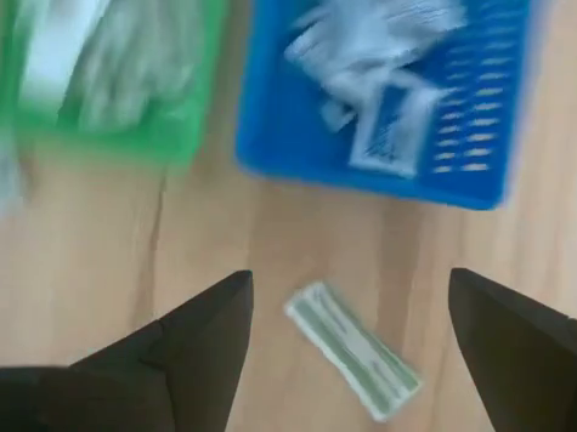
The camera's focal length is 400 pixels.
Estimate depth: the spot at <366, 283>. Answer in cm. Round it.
That's 22 cm.

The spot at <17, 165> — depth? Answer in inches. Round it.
Roughly 8 in.

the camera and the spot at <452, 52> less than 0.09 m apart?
No

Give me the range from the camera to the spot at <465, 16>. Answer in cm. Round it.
That's 19 cm.

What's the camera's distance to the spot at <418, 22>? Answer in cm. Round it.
Close to 18 cm.

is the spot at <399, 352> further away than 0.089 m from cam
Yes

